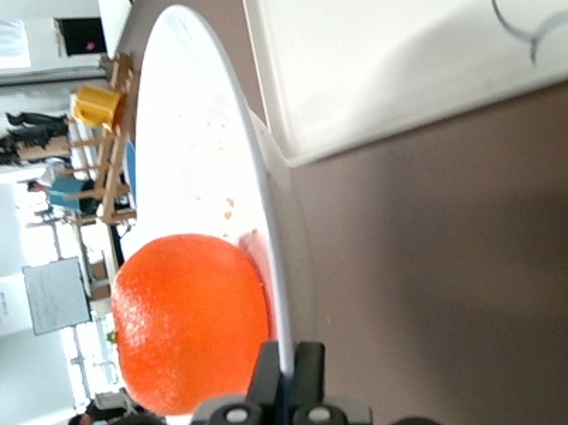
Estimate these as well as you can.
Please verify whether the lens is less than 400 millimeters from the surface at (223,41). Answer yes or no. no
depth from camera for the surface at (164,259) 208 millimeters
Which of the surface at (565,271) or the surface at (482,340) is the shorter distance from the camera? the surface at (565,271)
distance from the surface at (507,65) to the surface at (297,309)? 145 millimeters
